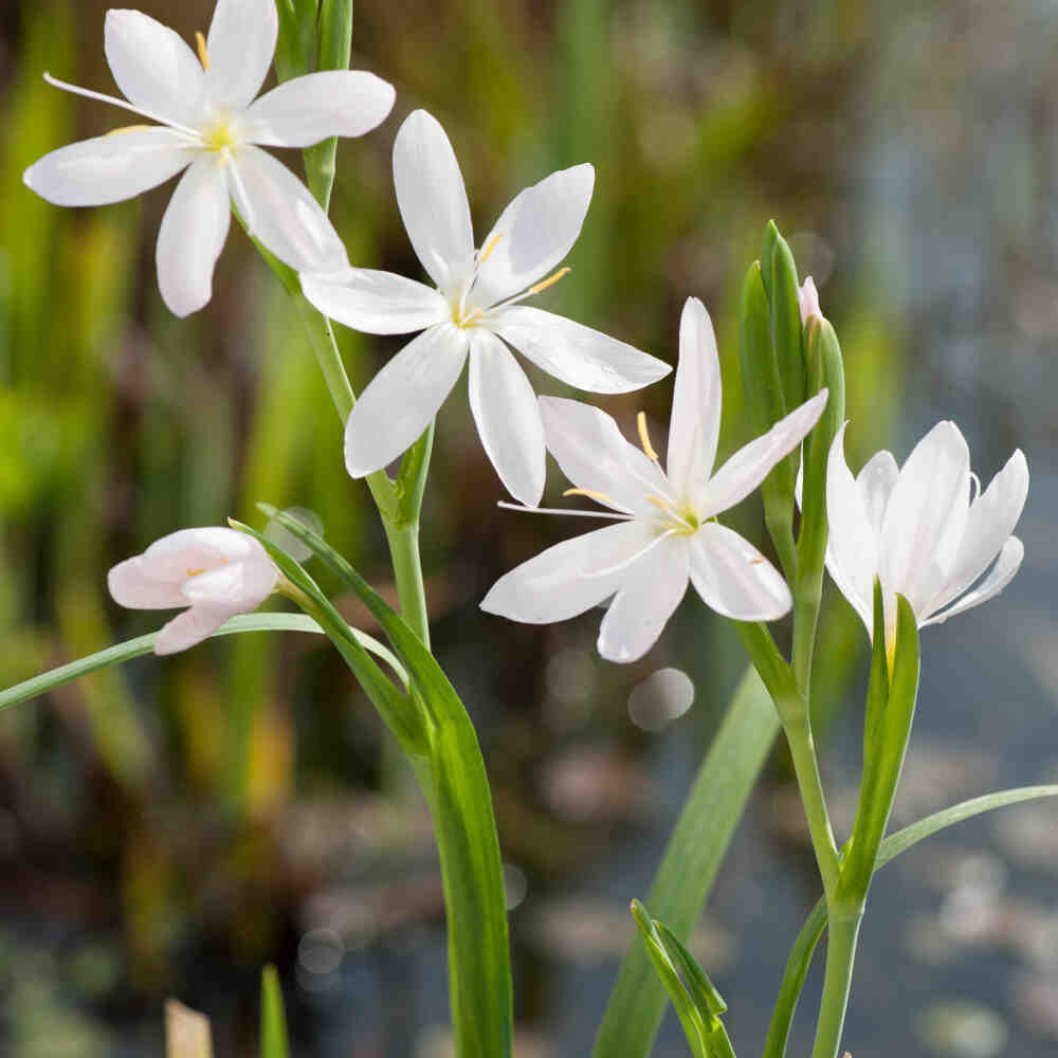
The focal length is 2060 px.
<question>Estimate the actual length of the pink-tinged flower bud @ <196, 582>.</question>
<answer>2.3 cm</answer>
<question>Estimate the physical length of the white flower petal @ <850, 535> from the picture.</question>
<answer>2.8 cm</answer>
<question>the white lily-like bloom @ <473, 316> how wide</question>
<answer>5.4 cm</answer>
<question>width of the pink-tinged flower bud @ <196, 582>?</question>
<answer>1.5 cm</answer>
<question>How far away does the pink-tinged flower bud @ <196, 582> sit from the point where this was shot?</question>
<answer>28.2 cm</answer>
<question>What is the Euclidean distance between the pink-tinged flower bud @ <196, 582> and the white flower petal @ <850, 535>?</question>
<answer>9.0 cm</answer>
